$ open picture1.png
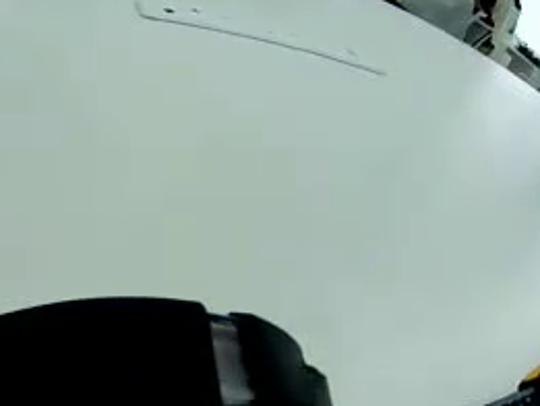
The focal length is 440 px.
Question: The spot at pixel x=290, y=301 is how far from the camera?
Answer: 191 mm

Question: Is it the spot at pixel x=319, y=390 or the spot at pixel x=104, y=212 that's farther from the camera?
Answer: the spot at pixel x=104, y=212

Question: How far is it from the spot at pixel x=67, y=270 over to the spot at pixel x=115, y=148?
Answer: 84 mm

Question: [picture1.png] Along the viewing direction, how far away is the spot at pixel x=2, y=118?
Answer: 198 mm

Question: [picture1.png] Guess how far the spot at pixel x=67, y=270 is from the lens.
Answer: 153 mm

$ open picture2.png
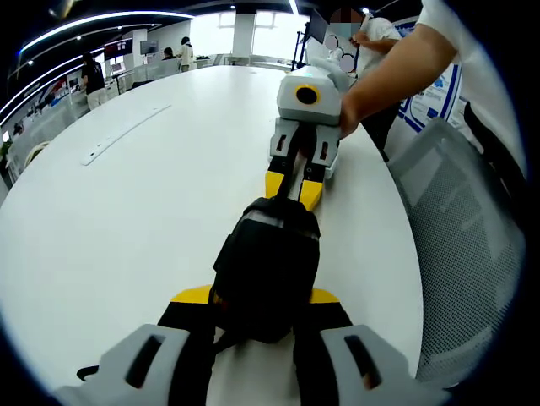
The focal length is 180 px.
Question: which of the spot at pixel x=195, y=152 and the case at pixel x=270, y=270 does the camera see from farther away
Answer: the spot at pixel x=195, y=152

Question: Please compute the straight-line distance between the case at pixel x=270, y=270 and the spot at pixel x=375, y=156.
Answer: 387 mm

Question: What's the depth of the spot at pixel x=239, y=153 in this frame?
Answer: 259 mm

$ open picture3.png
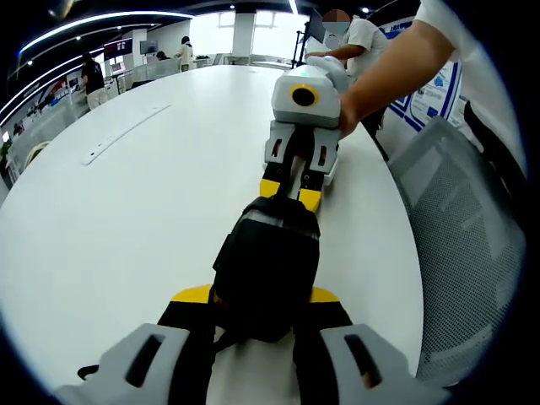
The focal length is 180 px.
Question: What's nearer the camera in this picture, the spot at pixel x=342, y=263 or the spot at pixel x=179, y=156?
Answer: the spot at pixel x=342, y=263

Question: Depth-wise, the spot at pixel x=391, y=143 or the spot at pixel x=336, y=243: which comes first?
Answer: the spot at pixel x=336, y=243

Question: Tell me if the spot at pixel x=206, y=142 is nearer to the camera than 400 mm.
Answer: yes

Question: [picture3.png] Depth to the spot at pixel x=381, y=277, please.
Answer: 150 mm

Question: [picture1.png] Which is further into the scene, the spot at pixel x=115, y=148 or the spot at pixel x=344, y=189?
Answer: the spot at pixel x=344, y=189

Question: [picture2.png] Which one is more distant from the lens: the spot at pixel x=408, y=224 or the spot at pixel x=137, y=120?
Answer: the spot at pixel x=137, y=120

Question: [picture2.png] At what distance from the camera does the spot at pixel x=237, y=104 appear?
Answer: 425 mm

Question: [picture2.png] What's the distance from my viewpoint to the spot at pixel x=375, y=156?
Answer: 334 mm

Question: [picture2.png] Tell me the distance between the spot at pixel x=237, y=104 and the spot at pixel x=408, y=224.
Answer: 477 mm

